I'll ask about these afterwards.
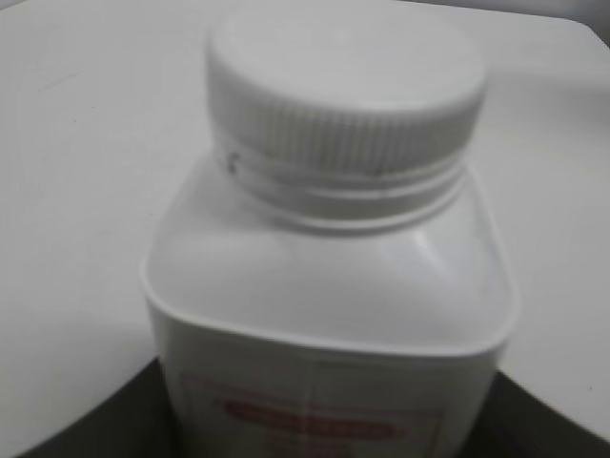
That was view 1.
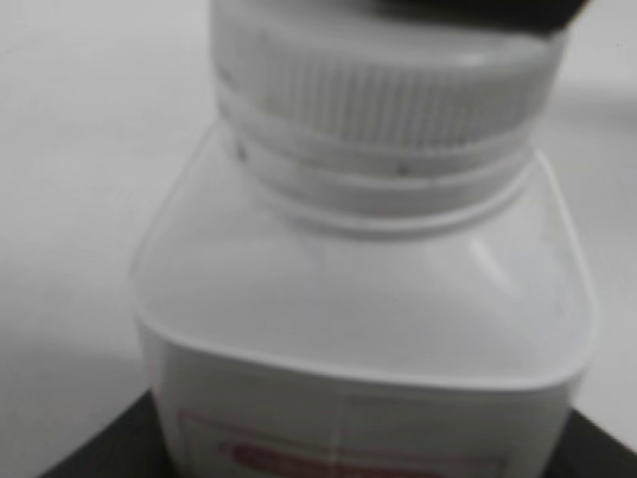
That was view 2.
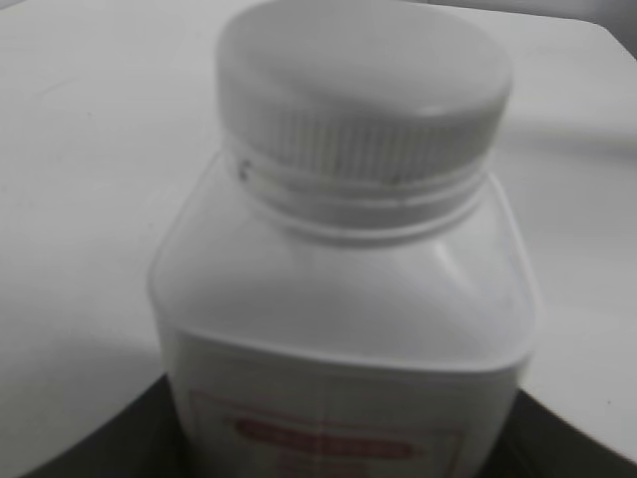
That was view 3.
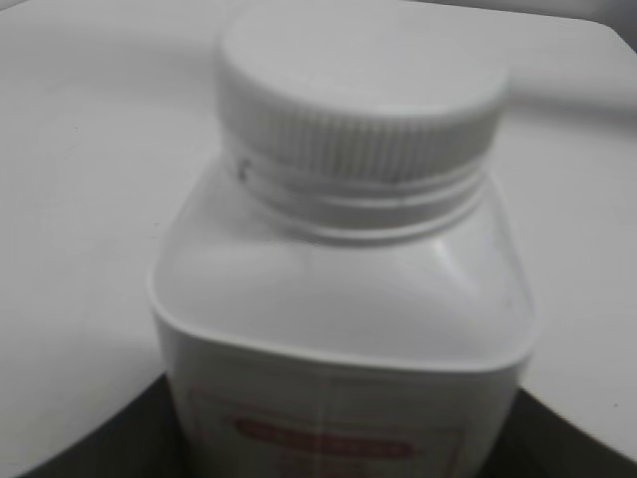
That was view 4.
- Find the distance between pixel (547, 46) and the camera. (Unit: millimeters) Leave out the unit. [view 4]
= 440
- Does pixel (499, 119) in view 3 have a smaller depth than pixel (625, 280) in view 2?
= No.
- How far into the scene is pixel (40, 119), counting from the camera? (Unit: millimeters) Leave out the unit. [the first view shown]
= 262
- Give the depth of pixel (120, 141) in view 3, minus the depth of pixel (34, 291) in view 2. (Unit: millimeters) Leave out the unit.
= 81
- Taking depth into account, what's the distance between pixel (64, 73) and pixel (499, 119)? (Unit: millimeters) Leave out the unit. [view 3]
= 280
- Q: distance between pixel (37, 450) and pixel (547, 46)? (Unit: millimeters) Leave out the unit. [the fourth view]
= 470
